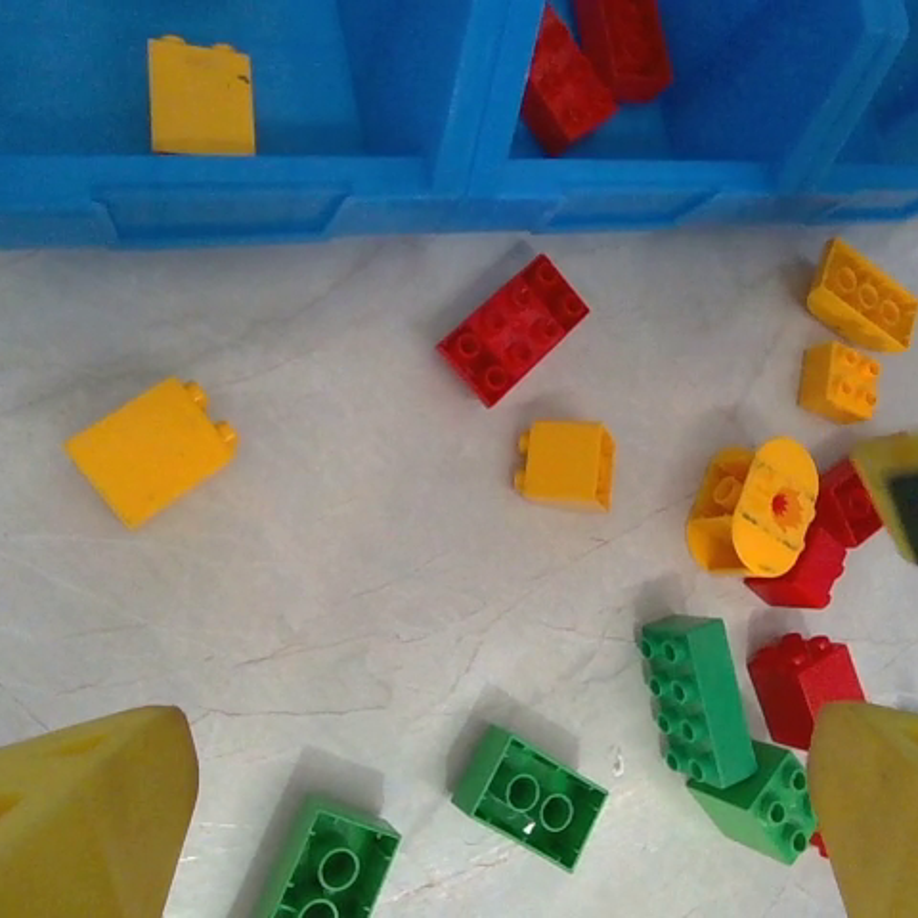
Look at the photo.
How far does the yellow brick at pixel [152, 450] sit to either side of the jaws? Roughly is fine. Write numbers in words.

left: one hundred four millimetres

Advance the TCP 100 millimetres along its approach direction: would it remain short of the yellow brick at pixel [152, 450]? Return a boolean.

true

